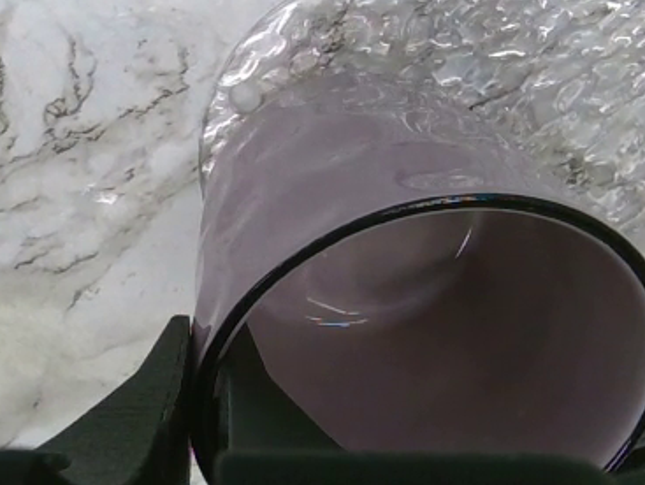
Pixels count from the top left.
Question: Which is nearer in depth, pixel (23,20) or pixel (603,448)?
Answer: pixel (603,448)

Question: Which is nearer in depth, pixel (427,74) or pixel (234,306)?
Answer: pixel (234,306)

Question: Which is nearer in depth, pixel (7,424) or pixel (480,101)?
Answer: pixel (480,101)

Question: Estimate the distance between the camera and pixel (34,378). In cm, please. Digits only.
Answer: 24.6

Question: What's the distance between pixel (7,424) and pixel (234,306) (cm)? Digits only.
Answer: 18.8

